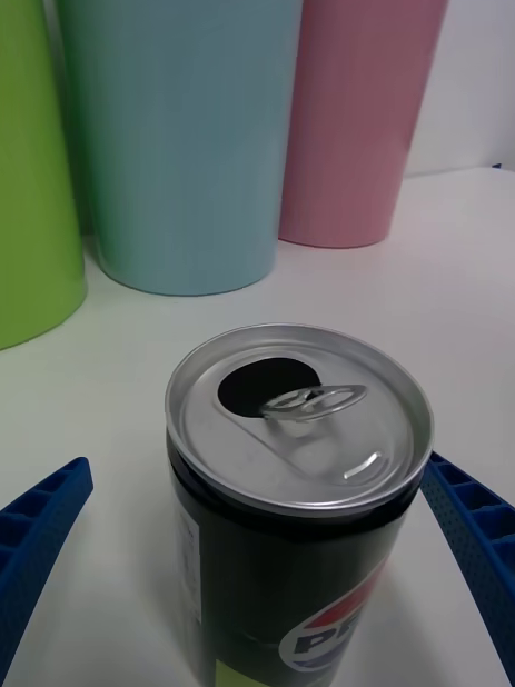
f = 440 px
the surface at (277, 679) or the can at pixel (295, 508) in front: The can at pixel (295, 508)
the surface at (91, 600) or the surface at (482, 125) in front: The surface at (91, 600)
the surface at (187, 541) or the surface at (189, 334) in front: The surface at (187, 541)
